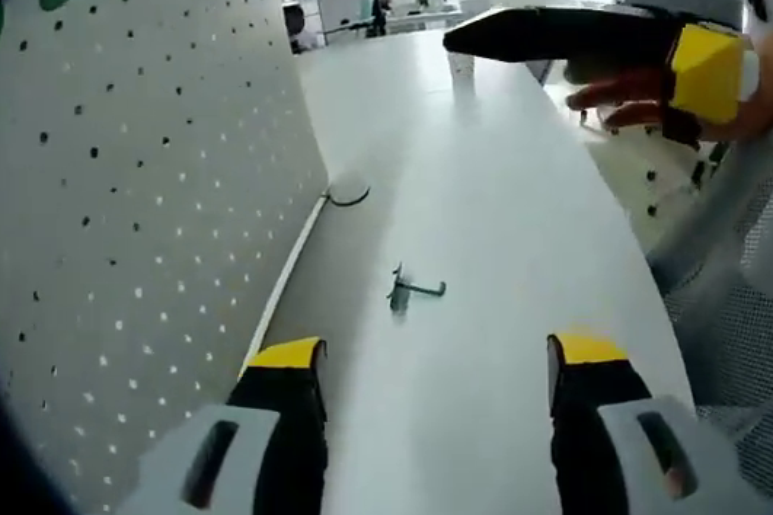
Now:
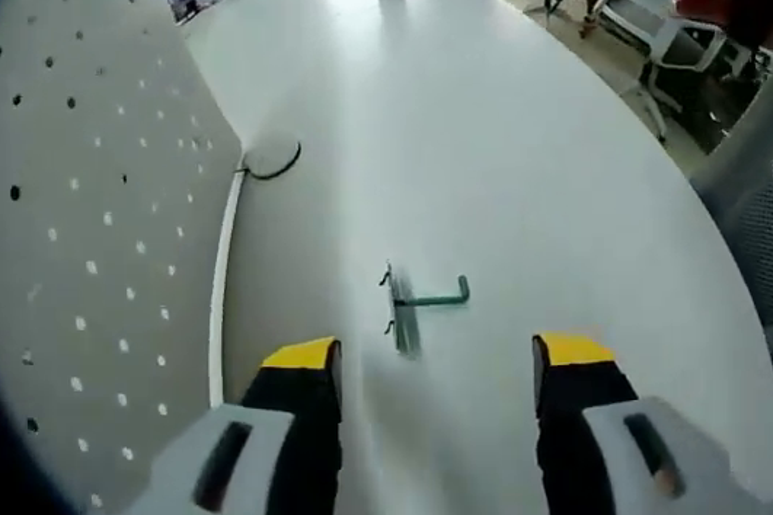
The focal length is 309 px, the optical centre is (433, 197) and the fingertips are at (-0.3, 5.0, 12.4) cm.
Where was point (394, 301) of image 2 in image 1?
[396, 283]
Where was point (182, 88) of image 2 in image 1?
[287, 111]
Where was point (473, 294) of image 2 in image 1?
[448, 293]
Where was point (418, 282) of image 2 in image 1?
[417, 278]
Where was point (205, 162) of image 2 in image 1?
[302, 181]
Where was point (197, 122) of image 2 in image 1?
[295, 144]
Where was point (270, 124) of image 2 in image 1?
[352, 166]
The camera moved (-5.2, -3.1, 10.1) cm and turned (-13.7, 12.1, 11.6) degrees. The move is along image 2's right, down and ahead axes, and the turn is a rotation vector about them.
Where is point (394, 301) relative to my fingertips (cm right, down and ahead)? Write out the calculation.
Same point in image 1: (396, 283)
Lens distortion: small
Corrected for the turn = (396, 283) rotated by (13.7, -12.1, -11.6) degrees = (341, 221)
Parallax in y = 221 - 301 = -80 px
Pixels from centre = 221 - 197 = 24 px
Depth = (focal length * move down - pixels from centre * move ahead) / parallax = (309 * (-3.1) - 24 * 10.1) / (-80) = (-957.9 - 242.4) / (-80) = -1200.3 / (-80) = 15.0 cm
Right of the camera ~ -2.0 cm
Down from the camera ~ 5.3 cm
Offset = (right, down, depth) - fingertips = (-2.0, 5.3, 15.0) - (-0.3, 5.0, 12.4) = (-1.7, 0.3, 2.6) cm
Would the fingertips close on that exact spot? no
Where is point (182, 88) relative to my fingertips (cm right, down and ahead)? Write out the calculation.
Same point in image 1: (287, 111)
Lens distortion: too large to triangulate
Depth by eye ~ 15.0 cm
Right of the camera ~ -17.3 cm
Down from the camera ~ -7.5 cm
Offset = (right, down, depth) - fingertips = (-17.3, -7.5, 15.0) - (-0.3, 5.0, 12.4) = (-17.0, -12.5, 2.6) cm
Would the fingertips close on that exact spot? no
